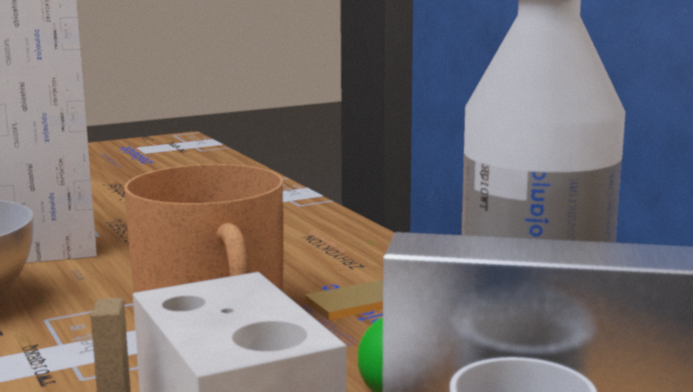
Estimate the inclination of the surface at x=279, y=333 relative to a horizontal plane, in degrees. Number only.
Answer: 90
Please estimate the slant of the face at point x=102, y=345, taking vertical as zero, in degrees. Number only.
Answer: 0
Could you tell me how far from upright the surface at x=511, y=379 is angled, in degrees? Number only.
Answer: 0
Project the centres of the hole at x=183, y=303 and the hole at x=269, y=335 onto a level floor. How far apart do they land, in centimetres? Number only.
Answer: 5.4
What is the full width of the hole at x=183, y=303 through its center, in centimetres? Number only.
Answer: 1.9
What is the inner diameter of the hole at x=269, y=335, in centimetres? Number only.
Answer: 3.1
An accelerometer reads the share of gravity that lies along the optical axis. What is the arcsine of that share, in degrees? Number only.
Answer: 16
